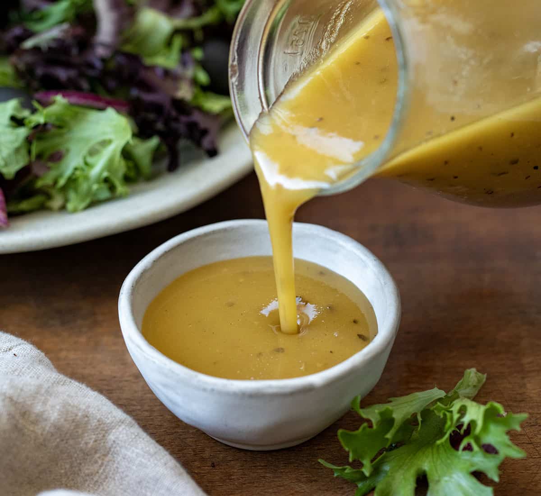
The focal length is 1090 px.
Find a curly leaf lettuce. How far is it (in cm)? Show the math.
Pixel: (81, 152)
Endpoints: (53, 100), (107, 198)
Span in the image = √((107 - 53)² + (198 - 100)²) = 112 px
Real span ≈ 5.3 cm
Distance = focal length × real span / span in the image = 1090 × 5.3 / 112 = 51.6 cm
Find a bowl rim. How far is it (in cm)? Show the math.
Pixel: (260, 385)
Endpoints: (120, 316), (399, 322)
Span in the image = √((399 - 120)² + (322 - 316)²) = 279 px
Real span ≈ 9.6 cm
Distance = focal length × real span / span in the image = 1090 × 9.6 / 279 = 37.5 cm
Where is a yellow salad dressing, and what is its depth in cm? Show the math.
Pixel: (249, 321)
Endpoints: (144, 320), (374, 321)
Span in the image = √((374 - 144)² + (321 - 320)²) = 230 px
Real span ≈ 8.5 cm
Distance = focal length × real span / span in the image = 1090 × 8.5 / 230 = 40.3 cm
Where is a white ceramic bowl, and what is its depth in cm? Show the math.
Pixel: (272, 397)
Endpoints: (122, 330), (389, 347)
Span in the image = √((389 - 122)² + (347 - 330)²) = 268 px
Real span ≈ 9.2 cm
Distance = focal length × real span / span in the image = 1090 × 9.2 / 268 = 37.4 cm
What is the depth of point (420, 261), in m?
0.496
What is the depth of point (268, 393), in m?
0.354
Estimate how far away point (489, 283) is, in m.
0.482
